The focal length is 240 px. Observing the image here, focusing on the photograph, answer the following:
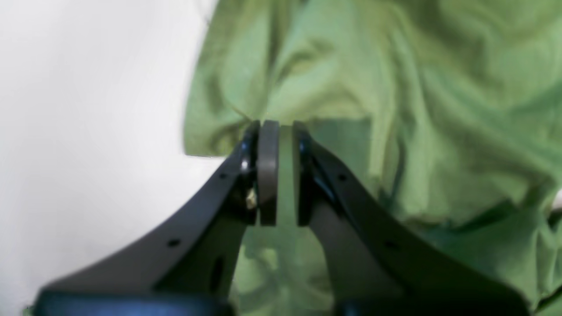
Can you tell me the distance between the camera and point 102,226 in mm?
215

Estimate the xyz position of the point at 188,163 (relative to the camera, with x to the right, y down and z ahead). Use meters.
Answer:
(-0.078, 0.005, 0.200)

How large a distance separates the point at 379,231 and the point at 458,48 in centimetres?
14.9

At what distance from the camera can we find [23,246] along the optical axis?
0.742 feet

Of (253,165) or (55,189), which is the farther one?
(55,189)

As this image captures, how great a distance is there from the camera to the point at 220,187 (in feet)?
0.252

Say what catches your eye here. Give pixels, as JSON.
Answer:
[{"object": "creased shirt", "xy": [395, 87]}]

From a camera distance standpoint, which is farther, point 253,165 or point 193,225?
point 253,165

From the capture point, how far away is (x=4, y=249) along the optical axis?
229 mm

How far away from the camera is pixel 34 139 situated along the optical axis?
210 millimetres

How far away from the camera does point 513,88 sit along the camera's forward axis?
146 millimetres

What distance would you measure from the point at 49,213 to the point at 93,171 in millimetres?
64

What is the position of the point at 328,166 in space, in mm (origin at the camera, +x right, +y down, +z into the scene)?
(17, 3, 86)

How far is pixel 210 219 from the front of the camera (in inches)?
2.52

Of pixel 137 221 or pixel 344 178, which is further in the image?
pixel 137 221

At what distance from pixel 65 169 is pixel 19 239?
0.091 meters

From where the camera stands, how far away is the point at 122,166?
206 millimetres

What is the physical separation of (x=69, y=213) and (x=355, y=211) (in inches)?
10.36
